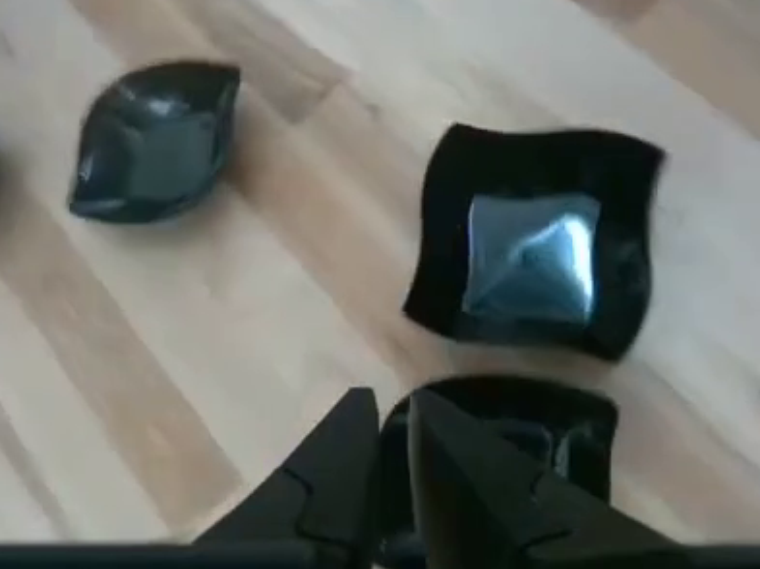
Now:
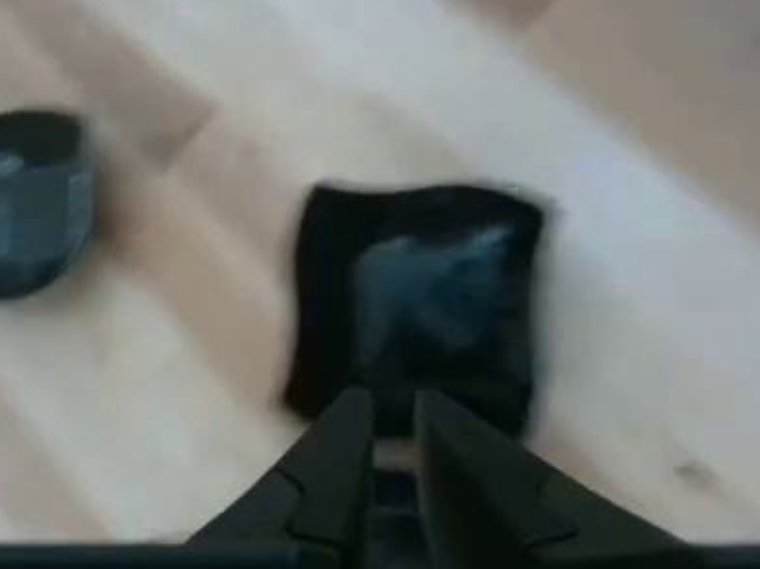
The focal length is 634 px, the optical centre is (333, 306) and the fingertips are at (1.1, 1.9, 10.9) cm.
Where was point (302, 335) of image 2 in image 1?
[422, 262]
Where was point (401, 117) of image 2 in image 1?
[520, 85]
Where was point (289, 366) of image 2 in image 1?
[408, 288]
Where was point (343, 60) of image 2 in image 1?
[468, 39]
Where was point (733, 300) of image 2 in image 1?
out of view
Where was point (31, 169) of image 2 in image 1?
[181, 111]
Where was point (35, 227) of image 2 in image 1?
[172, 164]
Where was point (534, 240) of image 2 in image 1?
[650, 180]
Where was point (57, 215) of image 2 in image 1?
[196, 154]
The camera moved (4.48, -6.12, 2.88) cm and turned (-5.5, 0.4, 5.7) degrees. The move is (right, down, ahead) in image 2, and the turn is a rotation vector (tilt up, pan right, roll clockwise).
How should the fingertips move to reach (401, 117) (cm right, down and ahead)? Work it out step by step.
Same point in image 1: (520, 85)
Lens distortion: small
With the camera's turn undone = (520, 85) rotated by (5.5, -0.4, -5.7) degrees = (496, -4)
Disparity in y = -4 - 117 = -121 px
Pixels from centre = -4 - 306 = -310 px
Depth = (focal length · move down - pixels from centre · move ahead) / disparity = (634 · (-6.12) - (-310) · 2.88) / (-121) = (-3880.08 - (-892.8)) / (-121) = -2987.28 / (-121) = 24.7 cm
Right of the camera = (x - centre x) · depth / focal length = (401 - 333) · 24.7 / 634 = 2.6 cm
Down from the camera = (y - centre y) · depth / focal length = (117 - 306) · 24.7 / 634 = -7.4 cm
Offset = (right, down, depth) - fingertips = (2.6, -7.4, 24.7) - (1.1, 1.9, 10.9) = (1.5, -9.3, 13.8) cm
Between the fingers? no
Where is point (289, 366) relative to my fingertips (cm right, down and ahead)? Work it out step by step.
Same point in image 1: (408, 288)
Lens distortion: small
With the camera's turn undone = (408, 288) rotated by (5.5, -0.4, -5.7) degrees = (399, 220)
Disparity in y = 220 - 366 = -146 px
Pixels from centre = 220 - 306 = -86 px
Depth = (focal length · move down - pixels from centre · move ahead) / disparity = (634 · (-6.12) - (-86) · 2.88) / (-146) = (-3880.08 - (-247.68)) / (-146) = -3632.4 / (-146) = 24.9 cm
Right of the camera = (x - centre x) · depth / focal length = (289 - 333) · 24.9 / 634 = -1.7 cm
Down from the camera = (y - centre y) · depth / focal length = (366 - 306) · 24.9 / 634 = 2.4 cm
Offset = (right, down, depth) - fingertips = (-1.7, 2.4, 24.9) - (1.1, 1.9, 10.9) = (-2.8, 0.5, 14.0) cm
Between the fingers? no
